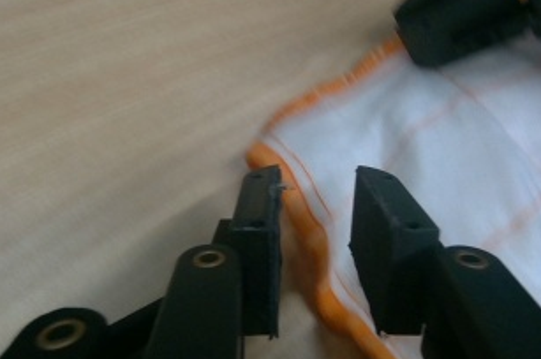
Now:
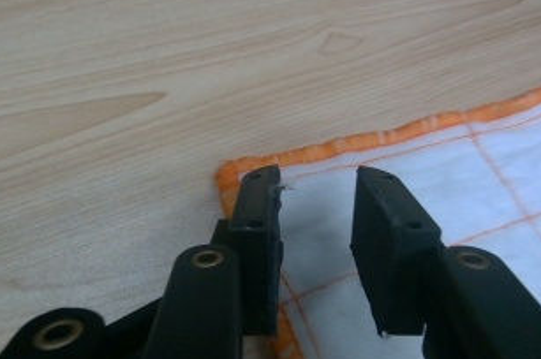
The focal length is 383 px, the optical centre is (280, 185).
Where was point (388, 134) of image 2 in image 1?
out of view
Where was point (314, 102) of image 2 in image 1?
out of view
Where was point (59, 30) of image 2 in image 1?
out of view
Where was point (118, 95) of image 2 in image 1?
out of view
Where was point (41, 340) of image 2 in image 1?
on the gripper
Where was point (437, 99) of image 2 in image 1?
out of view
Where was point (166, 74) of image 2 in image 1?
out of view
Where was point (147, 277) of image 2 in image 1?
out of view
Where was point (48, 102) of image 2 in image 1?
out of view
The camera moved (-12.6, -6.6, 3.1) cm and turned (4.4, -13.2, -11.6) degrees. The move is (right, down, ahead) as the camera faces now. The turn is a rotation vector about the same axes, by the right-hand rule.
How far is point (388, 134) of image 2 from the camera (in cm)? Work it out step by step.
In image 1: out of view, so can't triangulate
Estimated depth ≈ 13.7 cm
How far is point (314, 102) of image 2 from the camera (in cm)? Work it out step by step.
In image 1: out of view, so can't triangulate
Estimated depth ≈ 14.1 cm
